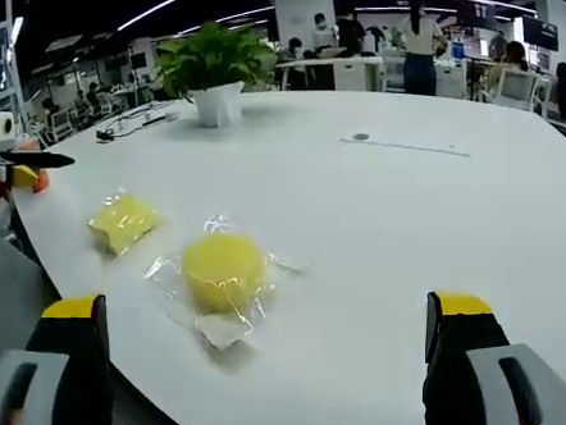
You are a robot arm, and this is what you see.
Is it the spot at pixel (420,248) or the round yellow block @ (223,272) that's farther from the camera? spot at pixel (420,248)
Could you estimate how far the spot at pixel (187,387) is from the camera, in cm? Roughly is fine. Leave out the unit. 17
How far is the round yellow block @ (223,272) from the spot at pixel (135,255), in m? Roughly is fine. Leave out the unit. 0.16
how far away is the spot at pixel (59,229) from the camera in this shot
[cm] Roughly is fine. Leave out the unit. 38
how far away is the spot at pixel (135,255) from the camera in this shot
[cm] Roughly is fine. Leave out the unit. 32
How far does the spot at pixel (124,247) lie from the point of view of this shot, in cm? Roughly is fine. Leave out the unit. 32
